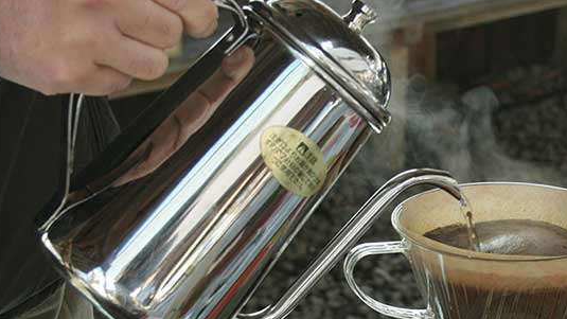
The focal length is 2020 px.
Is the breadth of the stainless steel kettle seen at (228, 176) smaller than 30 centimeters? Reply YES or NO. YES
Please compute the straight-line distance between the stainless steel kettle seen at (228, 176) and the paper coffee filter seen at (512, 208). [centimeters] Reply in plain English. The distance of the stainless steel kettle seen at (228, 176) from the paper coffee filter seen at (512, 208) is about 17.7 centimeters.
